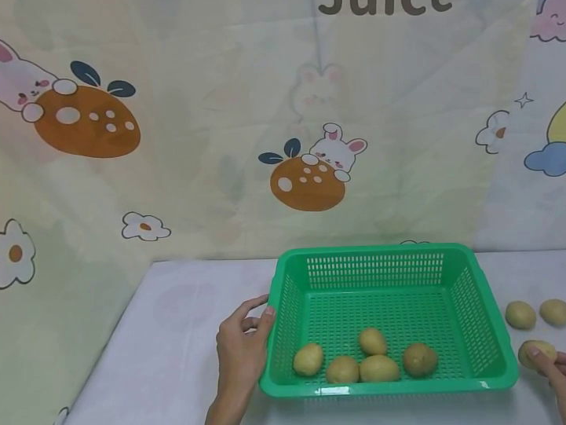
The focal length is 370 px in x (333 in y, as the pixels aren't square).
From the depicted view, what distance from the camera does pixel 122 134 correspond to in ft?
1.943

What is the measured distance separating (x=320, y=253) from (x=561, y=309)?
1.406 ft

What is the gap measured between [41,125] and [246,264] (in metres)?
0.459

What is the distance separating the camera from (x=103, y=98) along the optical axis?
55.1cm

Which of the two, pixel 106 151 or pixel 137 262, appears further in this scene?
pixel 137 262

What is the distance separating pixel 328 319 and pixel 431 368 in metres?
0.195

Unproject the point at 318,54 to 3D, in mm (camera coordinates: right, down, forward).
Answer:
(47, -233, 468)

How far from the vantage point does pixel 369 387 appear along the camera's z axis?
554 mm

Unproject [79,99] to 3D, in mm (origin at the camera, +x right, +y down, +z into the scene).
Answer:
(-273, -174, 550)

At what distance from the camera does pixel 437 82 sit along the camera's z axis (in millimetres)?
474

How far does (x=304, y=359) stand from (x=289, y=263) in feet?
0.553

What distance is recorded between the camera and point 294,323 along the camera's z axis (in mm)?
647

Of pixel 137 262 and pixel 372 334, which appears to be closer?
pixel 372 334

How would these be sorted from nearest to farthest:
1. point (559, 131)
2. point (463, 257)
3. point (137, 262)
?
1. point (559, 131)
2. point (463, 257)
3. point (137, 262)

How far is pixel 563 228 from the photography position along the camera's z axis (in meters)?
0.674

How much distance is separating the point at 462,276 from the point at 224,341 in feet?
1.303

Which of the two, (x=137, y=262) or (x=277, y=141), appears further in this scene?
(x=137, y=262)

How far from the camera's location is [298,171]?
2.054ft

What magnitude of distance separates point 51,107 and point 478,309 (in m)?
0.700

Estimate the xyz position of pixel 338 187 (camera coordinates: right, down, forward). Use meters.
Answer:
(0.097, -0.048, 0.634)

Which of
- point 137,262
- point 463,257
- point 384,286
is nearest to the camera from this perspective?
point 463,257

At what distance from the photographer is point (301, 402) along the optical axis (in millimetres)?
582

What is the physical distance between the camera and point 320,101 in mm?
519
